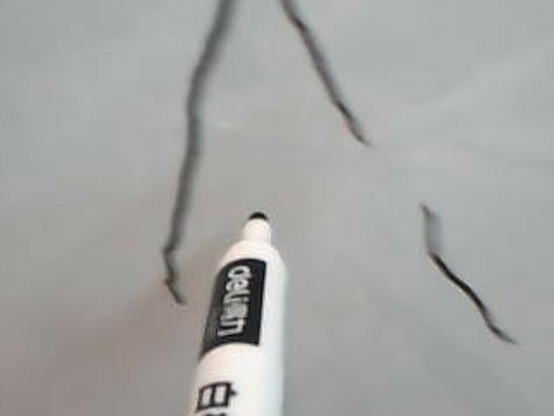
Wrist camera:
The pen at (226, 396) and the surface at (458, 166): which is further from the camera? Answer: the surface at (458, 166)
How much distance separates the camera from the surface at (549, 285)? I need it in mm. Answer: around 173 mm
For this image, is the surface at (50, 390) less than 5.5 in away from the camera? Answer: no
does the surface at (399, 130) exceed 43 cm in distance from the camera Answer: no
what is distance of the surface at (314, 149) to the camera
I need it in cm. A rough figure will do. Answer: around 19 cm
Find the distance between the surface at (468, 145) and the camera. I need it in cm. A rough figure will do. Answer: around 17 cm
